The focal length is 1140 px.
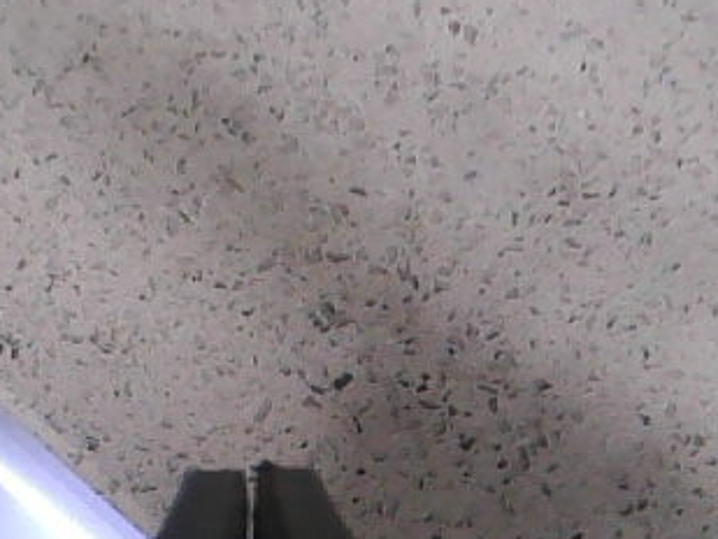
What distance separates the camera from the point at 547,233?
0.740 ft

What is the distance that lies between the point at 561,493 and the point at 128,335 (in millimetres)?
82

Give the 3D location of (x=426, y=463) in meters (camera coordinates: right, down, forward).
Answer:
(0.012, 0.034, 0.204)

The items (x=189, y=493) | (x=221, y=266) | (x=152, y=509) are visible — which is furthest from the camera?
(x=221, y=266)

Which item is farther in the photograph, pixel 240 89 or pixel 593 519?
pixel 240 89

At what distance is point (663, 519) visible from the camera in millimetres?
205

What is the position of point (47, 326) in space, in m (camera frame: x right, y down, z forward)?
(-0.058, 0.011, 0.207)

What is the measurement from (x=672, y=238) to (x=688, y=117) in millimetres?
28

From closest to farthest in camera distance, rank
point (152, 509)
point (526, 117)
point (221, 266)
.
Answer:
point (152, 509) → point (221, 266) → point (526, 117)

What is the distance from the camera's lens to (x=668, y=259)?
0.740 feet

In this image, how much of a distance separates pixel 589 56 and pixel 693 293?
0.180 ft

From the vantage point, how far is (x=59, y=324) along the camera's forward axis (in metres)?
0.208

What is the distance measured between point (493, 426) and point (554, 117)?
2.64 inches

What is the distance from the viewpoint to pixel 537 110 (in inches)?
9.34

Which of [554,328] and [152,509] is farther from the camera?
[554,328]

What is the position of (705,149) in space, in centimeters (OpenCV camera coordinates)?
(6.8, -2.4, 23.7)

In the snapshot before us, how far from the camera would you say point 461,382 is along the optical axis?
211 mm

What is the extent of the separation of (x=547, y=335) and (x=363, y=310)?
0.112 feet

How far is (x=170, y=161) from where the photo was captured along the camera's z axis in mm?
225

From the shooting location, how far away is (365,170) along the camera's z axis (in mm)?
228

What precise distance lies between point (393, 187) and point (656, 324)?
0.182ft

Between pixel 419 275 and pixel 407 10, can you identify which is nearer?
pixel 419 275

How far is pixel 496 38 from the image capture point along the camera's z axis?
9.59 inches
